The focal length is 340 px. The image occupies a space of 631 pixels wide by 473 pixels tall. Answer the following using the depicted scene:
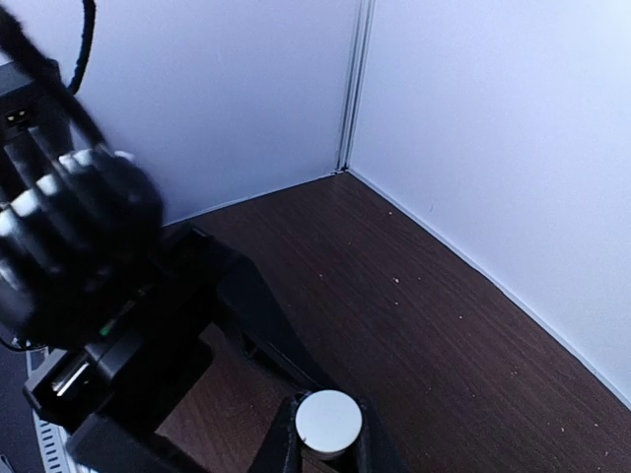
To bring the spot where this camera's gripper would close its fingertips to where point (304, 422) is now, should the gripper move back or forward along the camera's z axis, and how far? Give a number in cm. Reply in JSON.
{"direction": "back", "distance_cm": 1.9}

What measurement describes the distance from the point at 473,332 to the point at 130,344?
56.2cm

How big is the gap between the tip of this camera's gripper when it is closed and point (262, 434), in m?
0.35

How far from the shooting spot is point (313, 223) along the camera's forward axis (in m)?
0.71

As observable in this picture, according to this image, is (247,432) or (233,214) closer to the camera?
(247,432)

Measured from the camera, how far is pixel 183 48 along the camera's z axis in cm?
52.0

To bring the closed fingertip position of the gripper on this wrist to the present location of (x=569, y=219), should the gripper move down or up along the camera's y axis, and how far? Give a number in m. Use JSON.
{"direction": "up", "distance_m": 0.081}

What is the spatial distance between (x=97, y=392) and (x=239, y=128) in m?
0.68

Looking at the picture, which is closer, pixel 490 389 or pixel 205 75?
pixel 490 389

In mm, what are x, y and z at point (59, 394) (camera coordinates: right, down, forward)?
(-93, 57, 85)

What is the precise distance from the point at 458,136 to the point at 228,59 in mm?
492

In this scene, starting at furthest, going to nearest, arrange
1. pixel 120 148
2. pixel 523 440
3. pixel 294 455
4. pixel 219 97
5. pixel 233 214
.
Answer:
1. pixel 233 214
2. pixel 219 97
3. pixel 120 148
4. pixel 523 440
5. pixel 294 455

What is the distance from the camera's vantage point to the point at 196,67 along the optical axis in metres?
0.56

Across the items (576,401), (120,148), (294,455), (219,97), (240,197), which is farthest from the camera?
(240,197)

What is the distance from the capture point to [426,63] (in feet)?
2.05

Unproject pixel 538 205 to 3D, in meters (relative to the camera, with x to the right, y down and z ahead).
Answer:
(0.405, -0.053, 0.527)

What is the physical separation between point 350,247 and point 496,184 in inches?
12.63

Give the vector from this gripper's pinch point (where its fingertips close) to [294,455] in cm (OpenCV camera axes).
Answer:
(-0.7, -0.6, -3.1)

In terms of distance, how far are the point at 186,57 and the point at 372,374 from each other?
0.64m

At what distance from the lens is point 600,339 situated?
46.5cm

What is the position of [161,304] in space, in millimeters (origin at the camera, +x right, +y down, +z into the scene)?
(-56, 25, 108)

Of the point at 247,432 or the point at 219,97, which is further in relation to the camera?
the point at 219,97

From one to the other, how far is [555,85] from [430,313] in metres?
0.46

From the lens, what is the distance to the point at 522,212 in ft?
1.84

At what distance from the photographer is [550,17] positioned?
383 millimetres

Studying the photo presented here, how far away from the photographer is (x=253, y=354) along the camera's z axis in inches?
5.49

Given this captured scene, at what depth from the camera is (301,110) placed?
30.35 inches
